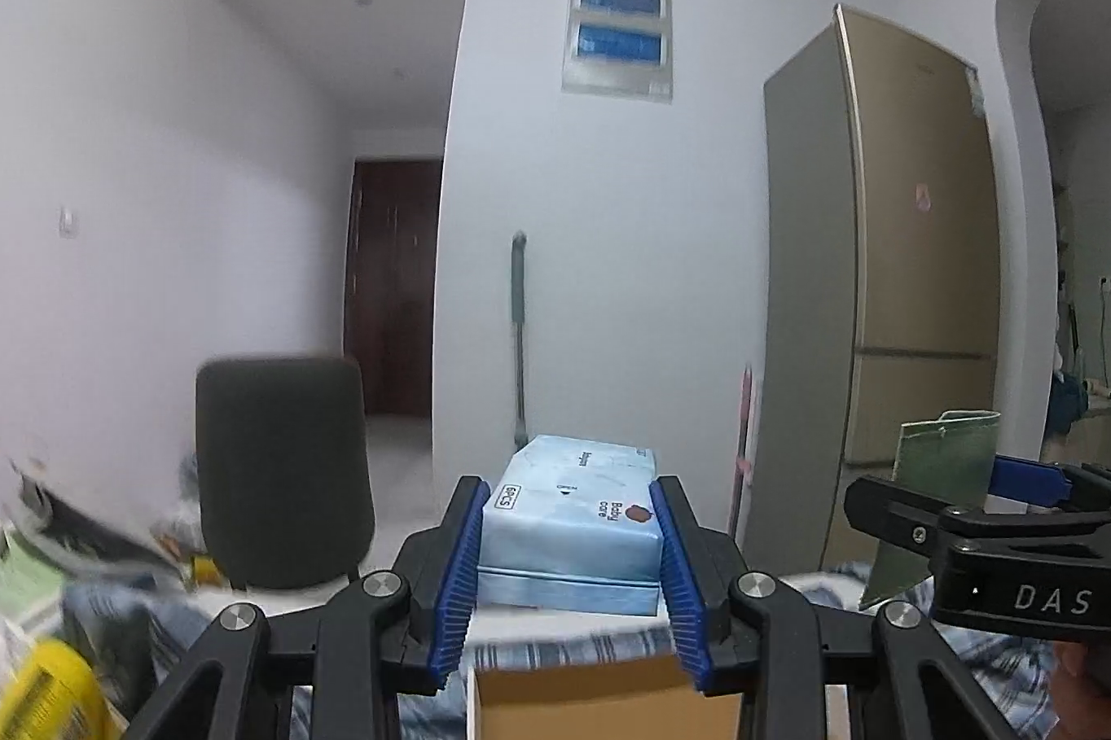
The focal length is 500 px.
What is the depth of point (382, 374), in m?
3.925
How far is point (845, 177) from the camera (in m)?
0.952
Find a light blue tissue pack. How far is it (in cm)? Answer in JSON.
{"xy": [571, 528], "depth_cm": 10.1}
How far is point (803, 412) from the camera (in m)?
1.173
